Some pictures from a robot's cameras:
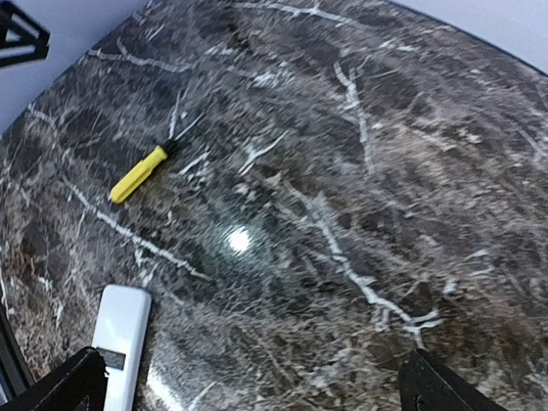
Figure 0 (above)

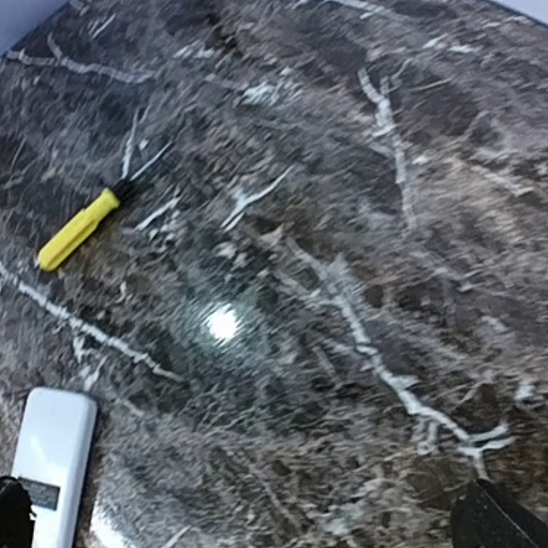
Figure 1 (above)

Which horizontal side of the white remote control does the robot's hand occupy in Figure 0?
right

